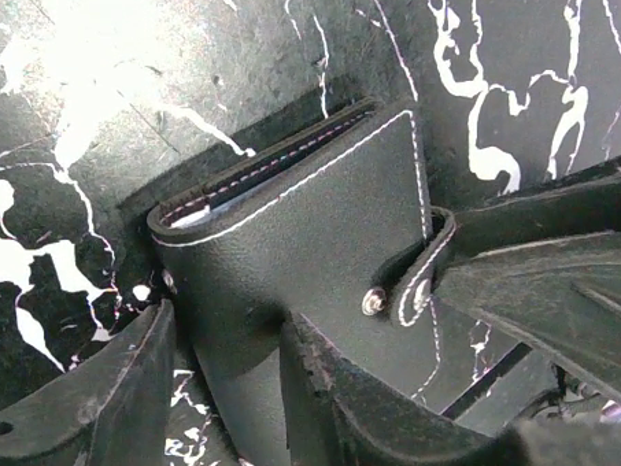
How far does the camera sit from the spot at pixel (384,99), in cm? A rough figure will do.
17
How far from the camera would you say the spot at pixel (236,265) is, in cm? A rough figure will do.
13
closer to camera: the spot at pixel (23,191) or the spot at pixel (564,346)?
spot at pixel (23,191)
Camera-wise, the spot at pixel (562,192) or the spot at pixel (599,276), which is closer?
spot at pixel (599,276)
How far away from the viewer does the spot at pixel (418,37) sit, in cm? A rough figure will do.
17
